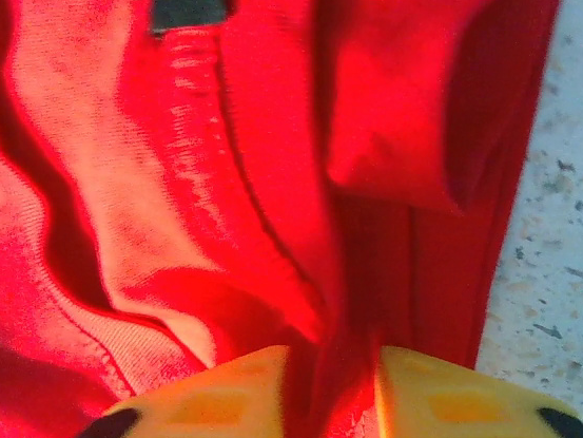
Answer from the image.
Judging by the wrist camera, the tool tip reaches alignment with the red cloth at x=290, y=173 by moving up.
The red cloth at x=290, y=173 lies ahead of the gripper tips, along the gripper axis, by 7mm.
The left-right offset of the red cloth at x=290, y=173 with respect to the end effector is 9mm to the left.
